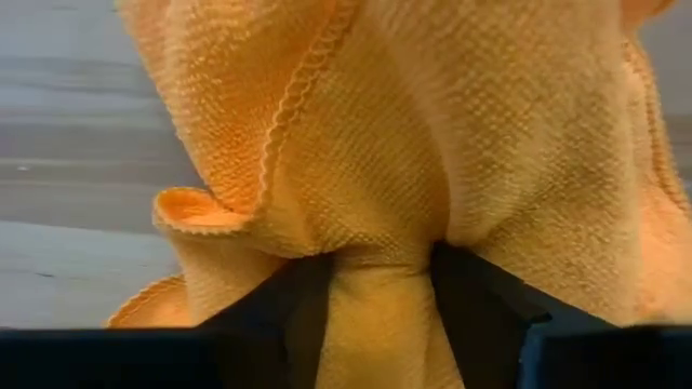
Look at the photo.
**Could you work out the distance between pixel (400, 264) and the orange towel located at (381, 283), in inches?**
It's about 0.3 in.

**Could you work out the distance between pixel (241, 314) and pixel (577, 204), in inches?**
It's about 3.2 in.

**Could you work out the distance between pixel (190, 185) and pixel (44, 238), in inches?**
It's about 2.0 in.

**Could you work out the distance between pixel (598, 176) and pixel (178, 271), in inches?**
It's about 4.7 in.

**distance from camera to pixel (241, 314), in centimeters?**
The depth is 6.2 cm.

